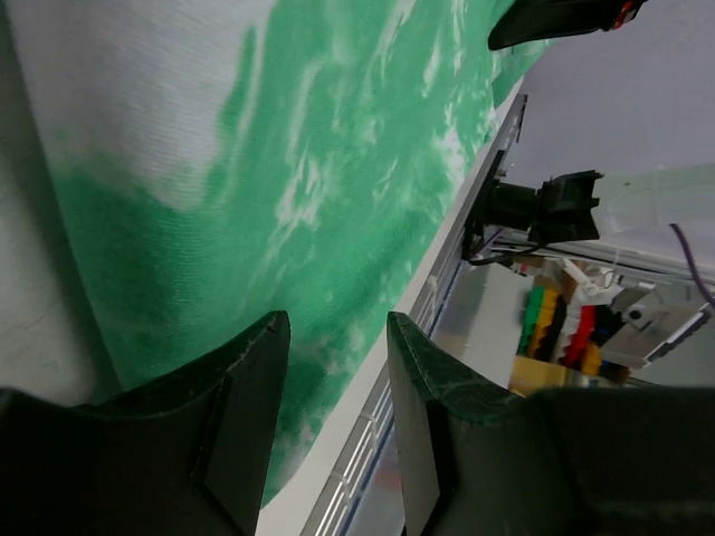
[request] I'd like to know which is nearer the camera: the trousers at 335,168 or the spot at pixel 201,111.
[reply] The spot at pixel 201,111
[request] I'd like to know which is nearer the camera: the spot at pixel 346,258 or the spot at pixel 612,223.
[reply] The spot at pixel 346,258
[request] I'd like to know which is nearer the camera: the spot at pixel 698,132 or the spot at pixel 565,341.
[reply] The spot at pixel 698,132
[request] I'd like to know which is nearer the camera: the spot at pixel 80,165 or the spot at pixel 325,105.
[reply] The spot at pixel 80,165
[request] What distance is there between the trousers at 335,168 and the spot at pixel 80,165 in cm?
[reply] ~8.7 cm
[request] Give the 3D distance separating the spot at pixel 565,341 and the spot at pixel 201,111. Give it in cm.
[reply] ~334.6 cm
